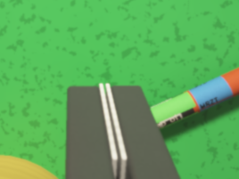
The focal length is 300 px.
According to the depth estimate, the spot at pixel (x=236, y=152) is 136 mm from the camera.
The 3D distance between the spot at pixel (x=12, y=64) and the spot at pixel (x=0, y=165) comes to 40 mm.
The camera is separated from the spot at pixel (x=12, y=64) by 119 mm.
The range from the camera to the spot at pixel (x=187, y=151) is 135 mm.
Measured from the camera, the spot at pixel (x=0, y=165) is 121 mm away.
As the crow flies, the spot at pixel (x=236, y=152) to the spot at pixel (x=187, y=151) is 19 mm.
